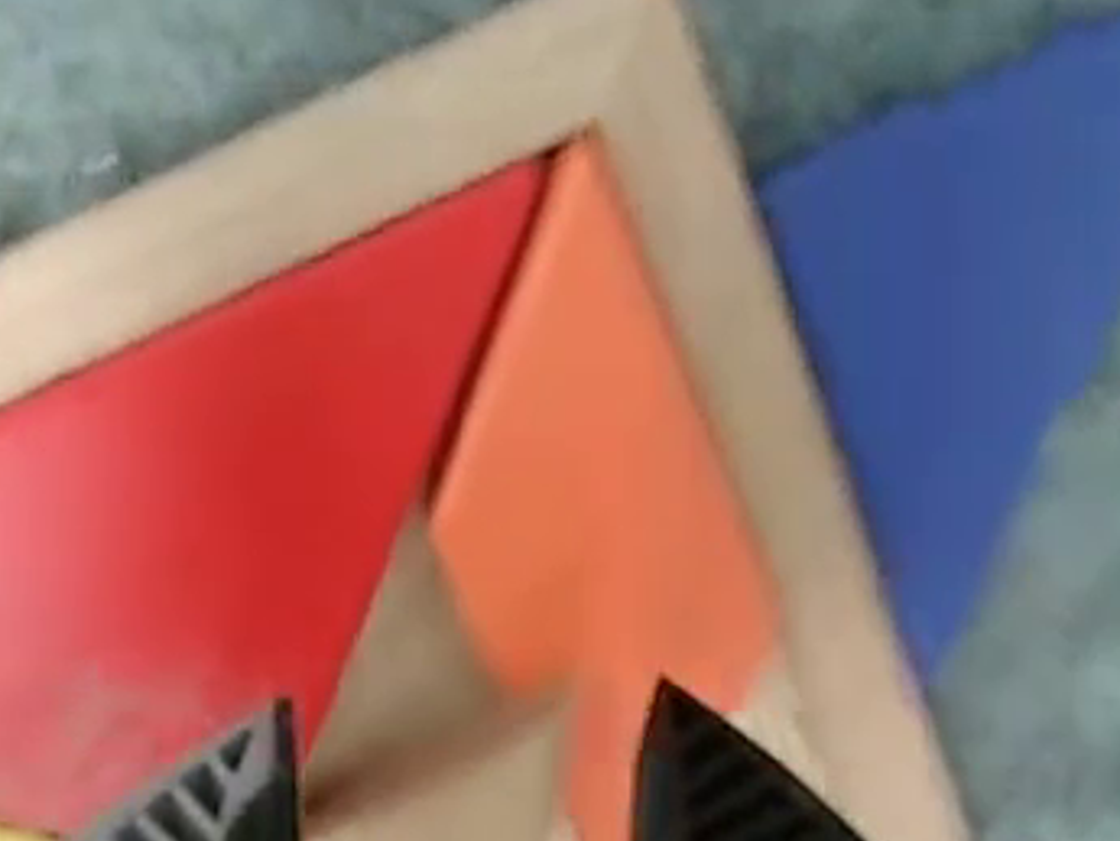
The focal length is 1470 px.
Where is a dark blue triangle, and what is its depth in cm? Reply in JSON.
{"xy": [962, 245], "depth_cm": 10.2}
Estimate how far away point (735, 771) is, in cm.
10.9
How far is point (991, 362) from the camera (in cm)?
10.6
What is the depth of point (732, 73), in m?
0.098
